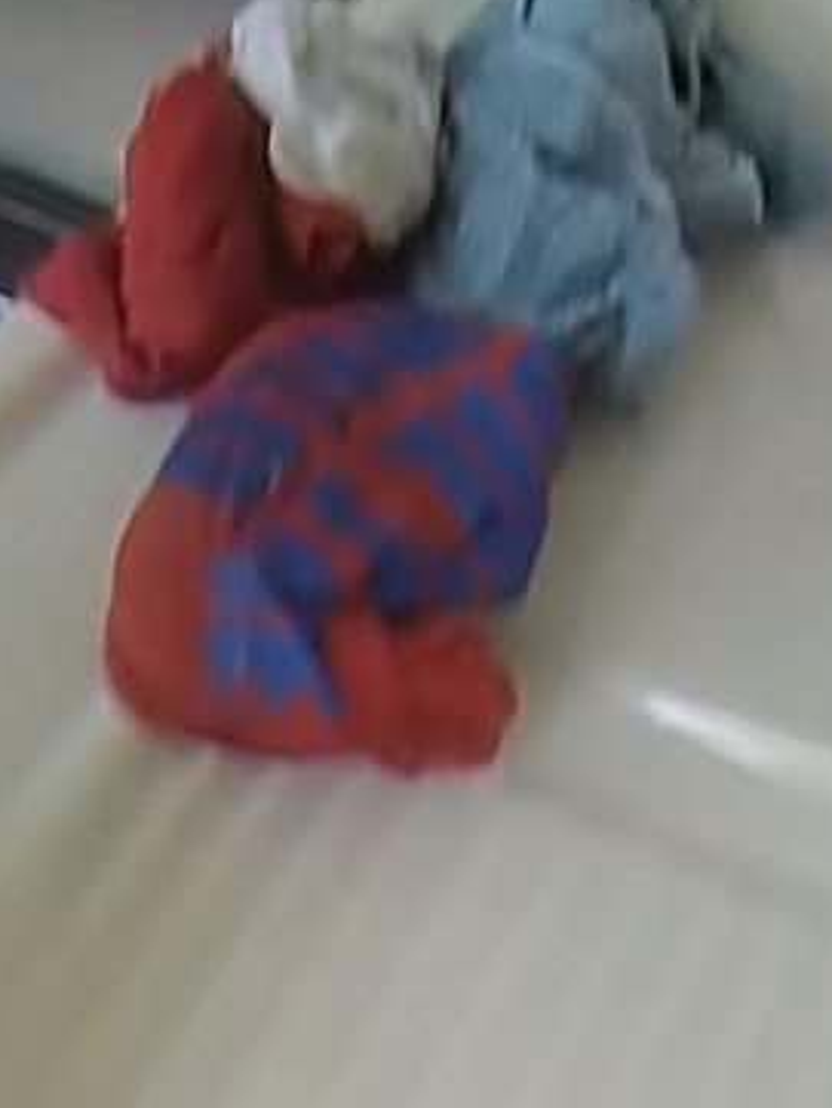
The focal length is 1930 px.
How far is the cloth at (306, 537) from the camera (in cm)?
48.1
